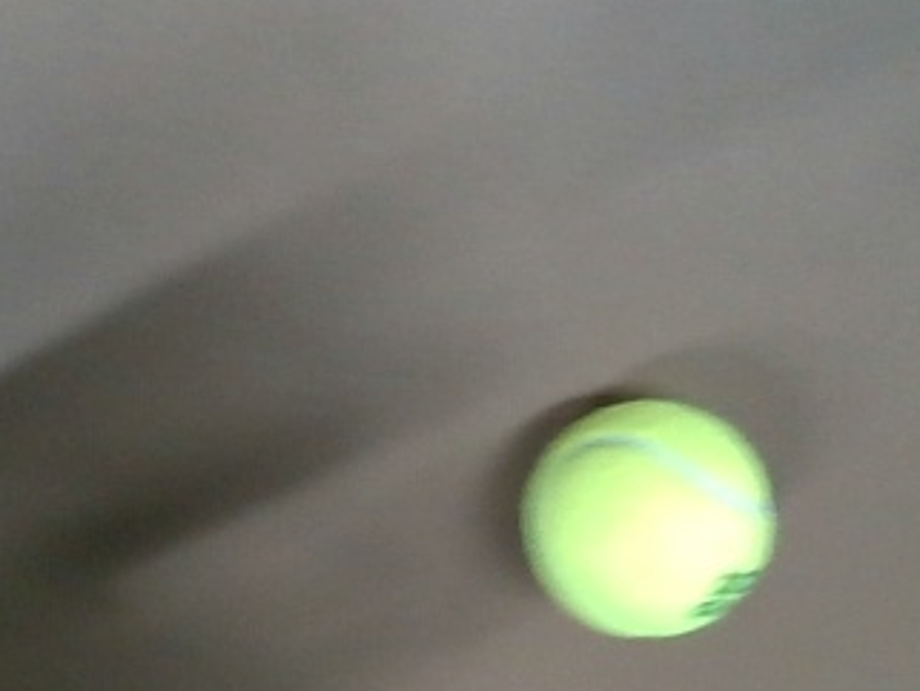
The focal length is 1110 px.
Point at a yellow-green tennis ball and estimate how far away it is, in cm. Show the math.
Location: (649, 520)
Edges: (520, 518), (775, 518)
Size in pixels = 775 - 520 = 255 px
Real size ≈ 7.2 cm
Depth = focal length × real size / size in pixels = 1110 × 7.2 / 255 = 31.3 cm
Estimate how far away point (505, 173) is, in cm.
31.7
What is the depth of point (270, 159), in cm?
31.1
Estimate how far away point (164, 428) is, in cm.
34.1
